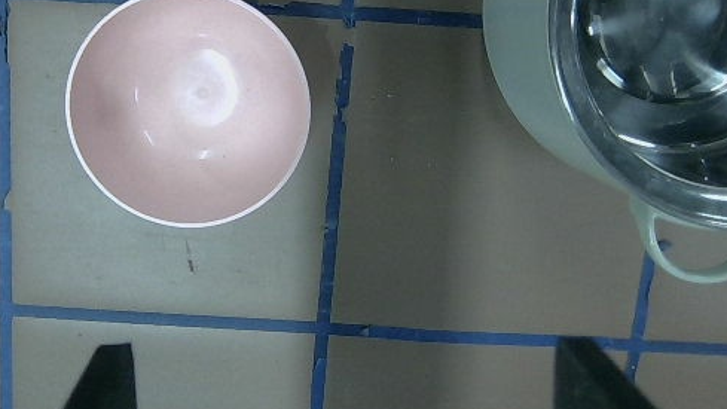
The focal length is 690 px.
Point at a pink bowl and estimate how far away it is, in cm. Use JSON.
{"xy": [188, 94], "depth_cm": 47.6}
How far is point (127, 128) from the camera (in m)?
0.465
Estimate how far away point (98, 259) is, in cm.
51.0
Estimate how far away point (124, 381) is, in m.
0.137
